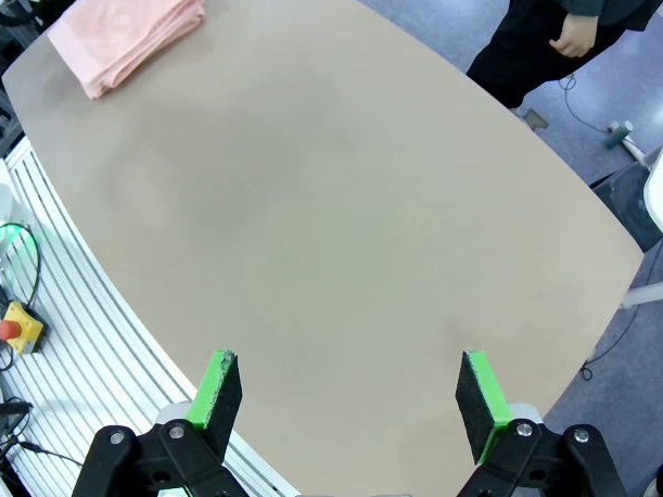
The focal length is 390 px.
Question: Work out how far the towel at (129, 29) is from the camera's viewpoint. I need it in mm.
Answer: 539

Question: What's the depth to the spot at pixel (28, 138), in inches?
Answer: 22.1

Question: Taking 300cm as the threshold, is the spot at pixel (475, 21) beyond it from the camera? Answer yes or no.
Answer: No

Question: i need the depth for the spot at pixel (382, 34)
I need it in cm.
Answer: 58.6

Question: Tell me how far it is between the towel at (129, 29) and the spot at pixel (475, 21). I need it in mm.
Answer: 1751

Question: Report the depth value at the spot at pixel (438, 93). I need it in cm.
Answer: 55.6

